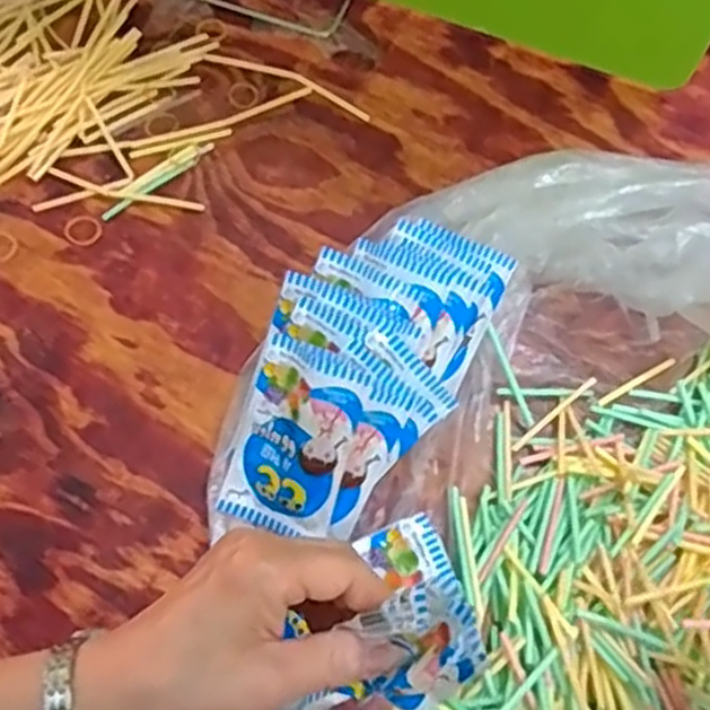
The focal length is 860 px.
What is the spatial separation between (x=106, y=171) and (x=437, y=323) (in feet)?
0.84

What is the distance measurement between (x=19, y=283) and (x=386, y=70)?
0.29m

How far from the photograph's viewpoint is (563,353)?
1.776ft

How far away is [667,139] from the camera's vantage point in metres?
0.60

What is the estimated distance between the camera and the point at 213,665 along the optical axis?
13.00 inches

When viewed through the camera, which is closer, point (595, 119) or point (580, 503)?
point (580, 503)

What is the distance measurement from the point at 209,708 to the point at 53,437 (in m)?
0.24

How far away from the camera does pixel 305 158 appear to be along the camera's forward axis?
0.59 m

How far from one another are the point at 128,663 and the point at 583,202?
0.34m

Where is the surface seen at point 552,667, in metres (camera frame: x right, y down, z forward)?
(0.103, 0.162, 0.450)

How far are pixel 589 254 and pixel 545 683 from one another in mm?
254

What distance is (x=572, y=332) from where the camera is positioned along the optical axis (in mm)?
540

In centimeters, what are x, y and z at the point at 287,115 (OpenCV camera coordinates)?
(-4.7, -16.8, 60.3)

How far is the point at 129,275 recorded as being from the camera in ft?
1.82

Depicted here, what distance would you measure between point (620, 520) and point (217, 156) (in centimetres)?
34.8

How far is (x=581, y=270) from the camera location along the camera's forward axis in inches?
21.29

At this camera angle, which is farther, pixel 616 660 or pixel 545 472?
pixel 545 472

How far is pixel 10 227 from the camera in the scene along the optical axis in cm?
56.8

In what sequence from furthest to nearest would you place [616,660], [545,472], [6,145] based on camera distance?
[6,145] > [545,472] > [616,660]

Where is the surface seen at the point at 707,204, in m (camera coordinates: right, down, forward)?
(0.202, -0.086, 0.490)

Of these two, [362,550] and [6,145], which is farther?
[6,145]

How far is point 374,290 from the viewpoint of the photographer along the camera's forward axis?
495 millimetres

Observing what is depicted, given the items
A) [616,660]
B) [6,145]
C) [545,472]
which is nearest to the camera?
[616,660]
